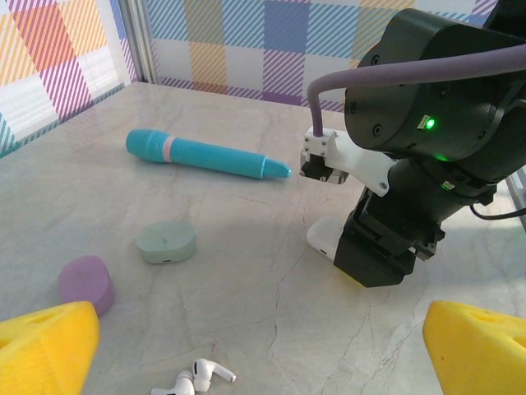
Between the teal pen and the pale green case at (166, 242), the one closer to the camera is the pale green case.
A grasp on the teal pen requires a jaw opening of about 3.5 centimetres.
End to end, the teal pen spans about 23.3 centimetres.
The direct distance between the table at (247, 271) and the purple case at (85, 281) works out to 14.8 centimetres.
